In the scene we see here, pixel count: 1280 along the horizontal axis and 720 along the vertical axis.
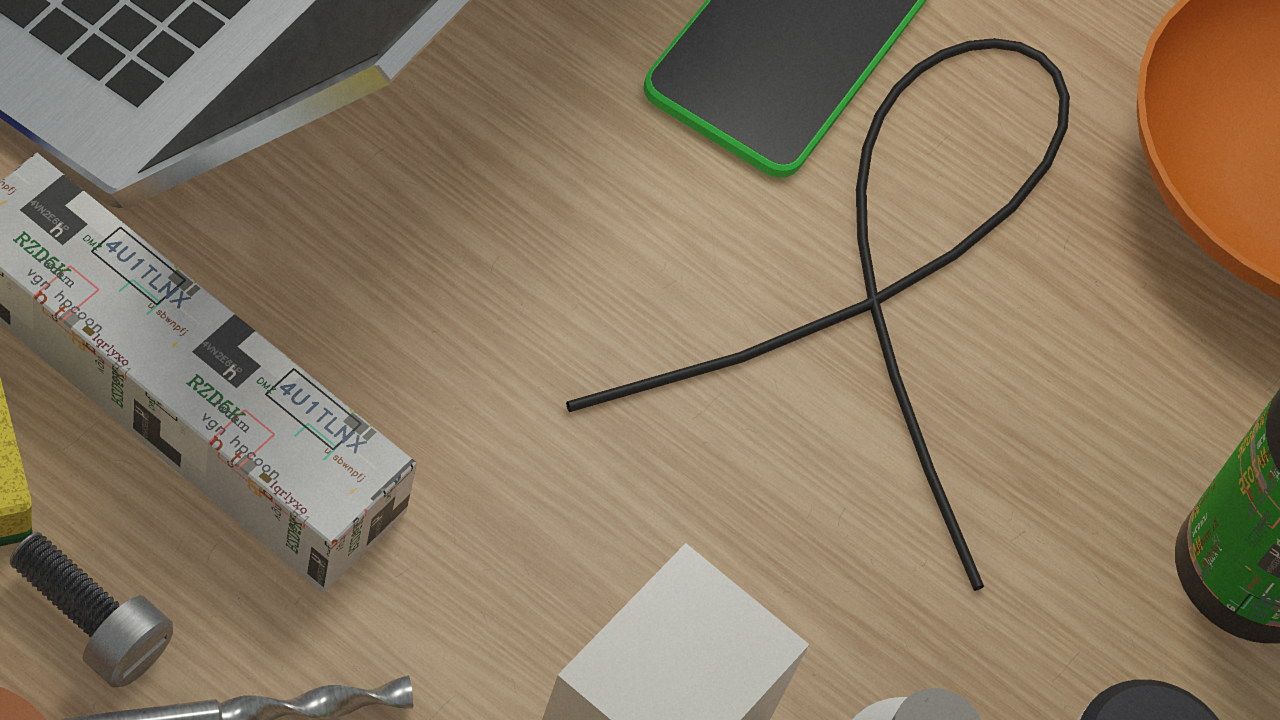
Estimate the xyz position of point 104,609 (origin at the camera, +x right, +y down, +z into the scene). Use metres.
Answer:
(-0.185, 0.086, 0.990)

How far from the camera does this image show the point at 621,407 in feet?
3.589

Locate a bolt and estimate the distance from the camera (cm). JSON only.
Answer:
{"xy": [96, 613], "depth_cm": 99.1}

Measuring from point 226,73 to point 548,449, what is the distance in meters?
0.200

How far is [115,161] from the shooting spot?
1.097 metres

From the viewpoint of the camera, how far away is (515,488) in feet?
3.505

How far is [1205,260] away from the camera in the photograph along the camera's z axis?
1.178 meters

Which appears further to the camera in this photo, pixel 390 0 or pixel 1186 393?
pixel 1186 393

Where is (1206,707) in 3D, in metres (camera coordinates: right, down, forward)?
(0.182, 0.112, 0.920)

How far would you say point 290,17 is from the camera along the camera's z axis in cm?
114.6

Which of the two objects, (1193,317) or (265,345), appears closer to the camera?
(265,345)

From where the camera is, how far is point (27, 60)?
1114 mm

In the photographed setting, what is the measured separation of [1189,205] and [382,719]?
40.4cm

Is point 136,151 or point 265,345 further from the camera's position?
point 136,151

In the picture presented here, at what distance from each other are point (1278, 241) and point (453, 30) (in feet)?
1.151

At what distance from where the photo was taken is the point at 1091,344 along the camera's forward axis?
1.146 metres

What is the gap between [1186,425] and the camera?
113.4 centimetres
